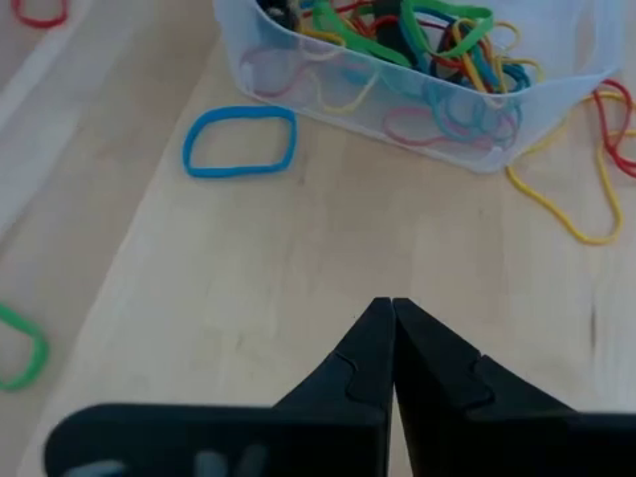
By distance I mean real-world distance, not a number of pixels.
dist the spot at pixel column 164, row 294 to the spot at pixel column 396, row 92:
14.9 cm.
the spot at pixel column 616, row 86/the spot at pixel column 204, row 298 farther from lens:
The spot at pixel column 616, row 86.
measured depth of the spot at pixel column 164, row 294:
19.6 cm.
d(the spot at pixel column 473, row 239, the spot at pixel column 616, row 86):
18.0 cm.
